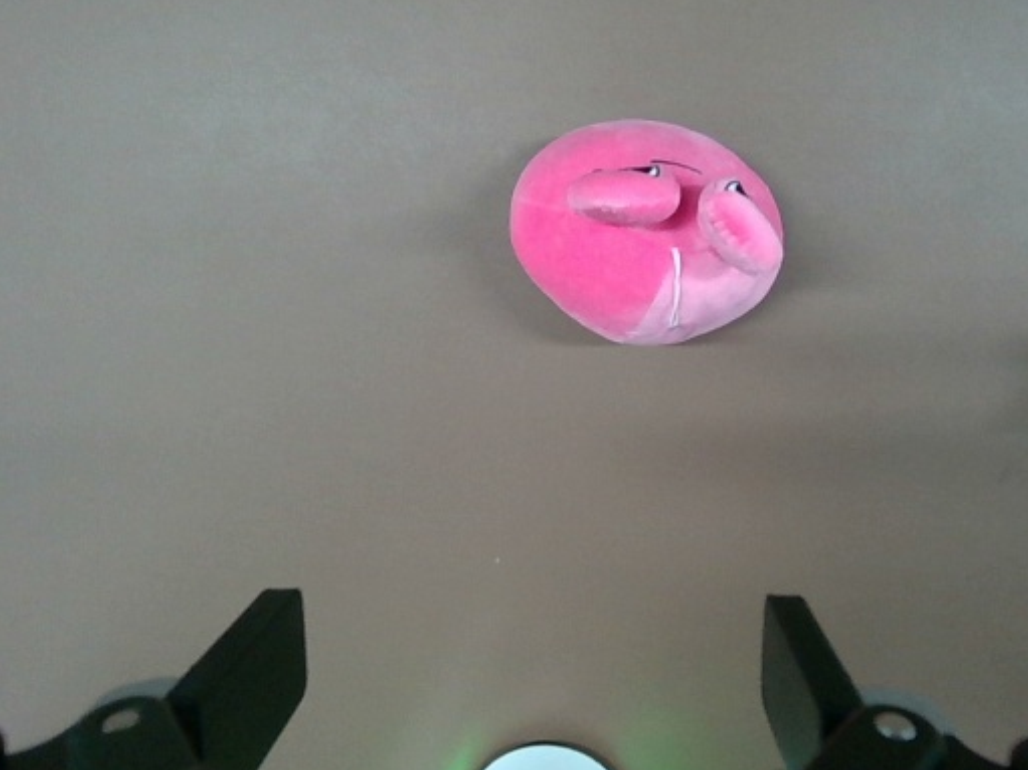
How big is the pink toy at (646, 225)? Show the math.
Physical span ≈ 14.4 cm
Edge pixels: (646, 121), (646, 344)
Apparent span = 344 − 121 = 223 px
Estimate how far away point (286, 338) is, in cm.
61.8
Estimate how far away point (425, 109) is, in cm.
58.5
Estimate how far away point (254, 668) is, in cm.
12.8
